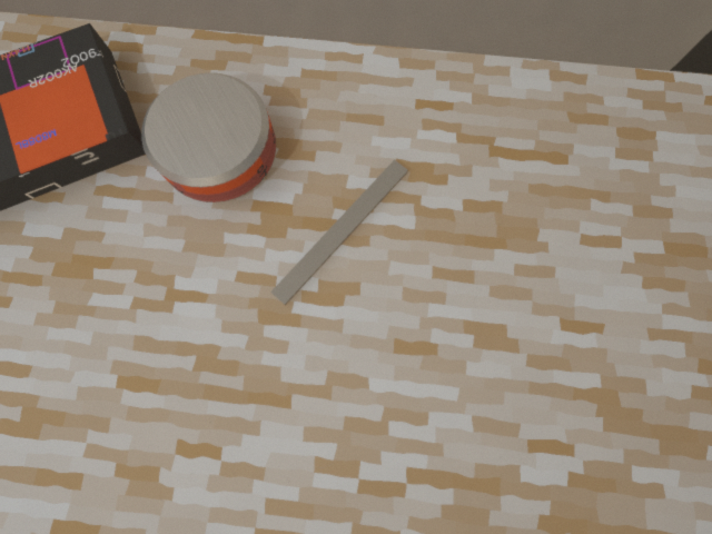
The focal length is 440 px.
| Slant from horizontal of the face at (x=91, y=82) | 0 degrees |
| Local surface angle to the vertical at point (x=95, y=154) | 0 degrees |
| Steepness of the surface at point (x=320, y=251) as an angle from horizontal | 1 degree |
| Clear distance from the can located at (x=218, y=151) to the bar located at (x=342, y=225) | 6 centimeters |
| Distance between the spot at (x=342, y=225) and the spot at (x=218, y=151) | 9 centimeters |
